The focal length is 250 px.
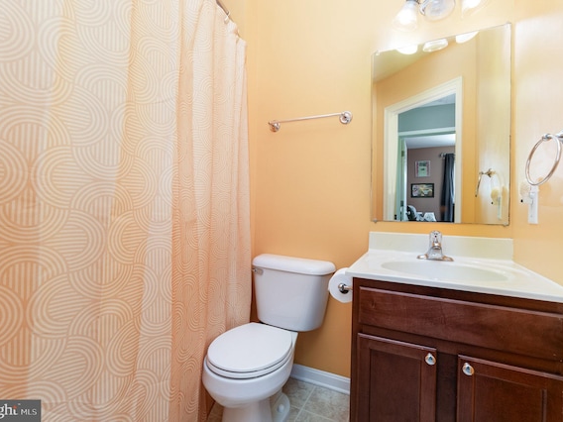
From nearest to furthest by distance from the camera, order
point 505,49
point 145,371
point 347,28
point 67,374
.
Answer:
point 67,374 → point 145,371 → point 505,49 → point 347,28

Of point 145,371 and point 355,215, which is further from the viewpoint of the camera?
point 355,215

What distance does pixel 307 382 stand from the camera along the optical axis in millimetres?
1530

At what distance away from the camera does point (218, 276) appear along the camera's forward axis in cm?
129

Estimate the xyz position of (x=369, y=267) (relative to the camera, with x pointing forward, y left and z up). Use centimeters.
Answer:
(102, -36, -23)

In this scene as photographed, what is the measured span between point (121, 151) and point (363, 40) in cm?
135

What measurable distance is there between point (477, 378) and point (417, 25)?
1.55 meters

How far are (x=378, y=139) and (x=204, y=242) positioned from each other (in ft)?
3.40

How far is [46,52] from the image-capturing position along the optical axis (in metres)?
0.64

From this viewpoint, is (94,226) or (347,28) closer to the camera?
(94,226)

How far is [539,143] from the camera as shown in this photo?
780mm

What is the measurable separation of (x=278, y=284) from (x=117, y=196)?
0.92 m

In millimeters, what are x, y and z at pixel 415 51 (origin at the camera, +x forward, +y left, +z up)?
(1269, -690, 819)

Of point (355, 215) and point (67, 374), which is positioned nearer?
point (67, 374)

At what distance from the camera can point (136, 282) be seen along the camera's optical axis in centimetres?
84

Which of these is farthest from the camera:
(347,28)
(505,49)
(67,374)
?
(347,28)

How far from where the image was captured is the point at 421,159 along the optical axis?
4.19 feet

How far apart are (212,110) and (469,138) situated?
123 cm

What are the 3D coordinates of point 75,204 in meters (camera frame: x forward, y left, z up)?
(0.70, 0.56, 0.02)

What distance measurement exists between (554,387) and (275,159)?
1494 mm

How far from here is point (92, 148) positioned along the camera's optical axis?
0.74 m

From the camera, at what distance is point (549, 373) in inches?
27.7

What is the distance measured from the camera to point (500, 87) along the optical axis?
3.68 ft
